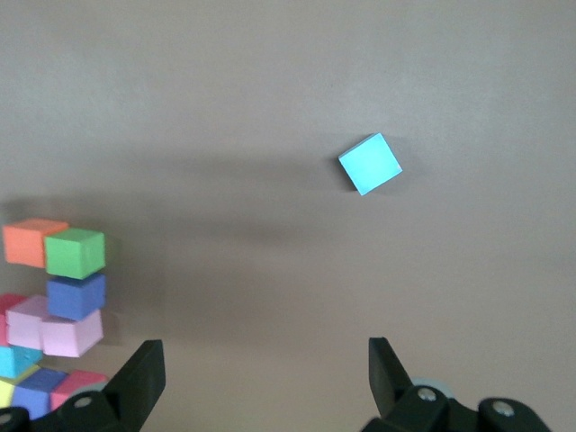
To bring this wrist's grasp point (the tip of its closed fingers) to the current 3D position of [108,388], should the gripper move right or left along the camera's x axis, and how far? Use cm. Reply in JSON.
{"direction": "left", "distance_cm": 5.0}

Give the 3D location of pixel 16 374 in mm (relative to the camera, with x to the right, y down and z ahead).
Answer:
(-470, 270, 593)

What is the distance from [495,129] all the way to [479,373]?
380 mm

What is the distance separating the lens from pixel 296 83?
493 millimetres

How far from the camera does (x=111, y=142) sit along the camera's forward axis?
544mm

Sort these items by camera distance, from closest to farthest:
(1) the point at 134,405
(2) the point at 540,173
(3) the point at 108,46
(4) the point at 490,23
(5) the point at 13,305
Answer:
(1) the point at 134,405, (4) the point at 490,23, (2) the point at 540,173, (3) the point at 108,46, (5) the point at 13,305

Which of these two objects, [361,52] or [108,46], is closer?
[361,52]

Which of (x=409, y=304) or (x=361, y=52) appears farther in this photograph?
(x=409, y=304)

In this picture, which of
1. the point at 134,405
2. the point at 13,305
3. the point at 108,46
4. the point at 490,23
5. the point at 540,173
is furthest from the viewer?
the point at 13,305

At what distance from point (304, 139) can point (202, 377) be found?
0.450m

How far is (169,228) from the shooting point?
56.3 centimetres

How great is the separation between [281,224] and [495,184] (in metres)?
0.314

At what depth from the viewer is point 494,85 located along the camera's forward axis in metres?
0.462

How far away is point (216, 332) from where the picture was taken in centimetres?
59.4

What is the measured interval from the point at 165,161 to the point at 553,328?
647mm

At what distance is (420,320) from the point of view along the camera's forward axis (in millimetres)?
546

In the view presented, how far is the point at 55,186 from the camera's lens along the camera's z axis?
1.876ft

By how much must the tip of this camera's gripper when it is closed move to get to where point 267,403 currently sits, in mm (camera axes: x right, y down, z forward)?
(-29, 270, 449)

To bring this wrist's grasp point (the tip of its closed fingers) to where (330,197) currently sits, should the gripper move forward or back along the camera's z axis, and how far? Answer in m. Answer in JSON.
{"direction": "forward", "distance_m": 0.358}

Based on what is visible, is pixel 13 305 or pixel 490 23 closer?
pixel 490 23

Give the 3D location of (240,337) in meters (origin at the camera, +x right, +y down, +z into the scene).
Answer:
(-0.084, 0.205, 0.591)

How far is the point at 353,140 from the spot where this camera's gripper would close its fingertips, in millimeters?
390

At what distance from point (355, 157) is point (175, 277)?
1.161 ft

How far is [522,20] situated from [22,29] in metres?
0.707

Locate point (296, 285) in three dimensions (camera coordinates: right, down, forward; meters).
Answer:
(0.010, 0.109, 0.558)

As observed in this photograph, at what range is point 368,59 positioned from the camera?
47.4cm

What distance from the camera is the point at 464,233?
1.670 ft
